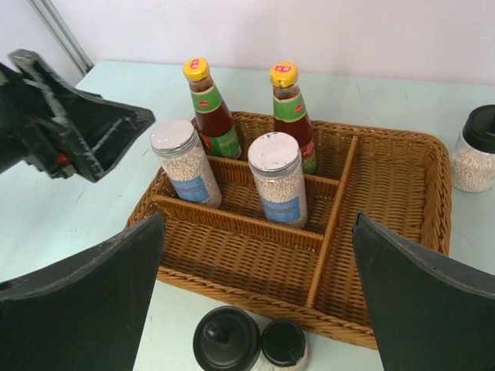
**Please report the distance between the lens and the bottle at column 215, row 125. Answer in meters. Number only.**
0.478

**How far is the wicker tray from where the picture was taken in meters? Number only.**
0.446

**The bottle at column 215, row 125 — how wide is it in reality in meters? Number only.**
0.045

